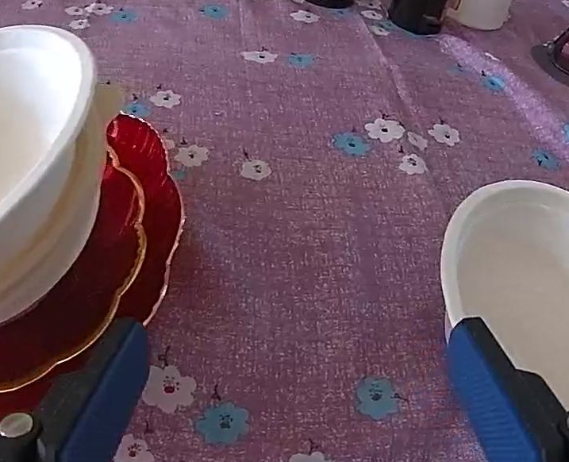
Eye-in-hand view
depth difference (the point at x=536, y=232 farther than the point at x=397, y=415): 3.4 cm
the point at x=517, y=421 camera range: 7.6 cm
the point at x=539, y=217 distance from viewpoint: 24.1 cm
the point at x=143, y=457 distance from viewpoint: 18.3 cm
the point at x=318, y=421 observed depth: 20.5 cm
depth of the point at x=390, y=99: 35.0 cm
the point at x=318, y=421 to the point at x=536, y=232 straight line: 15.3 cm
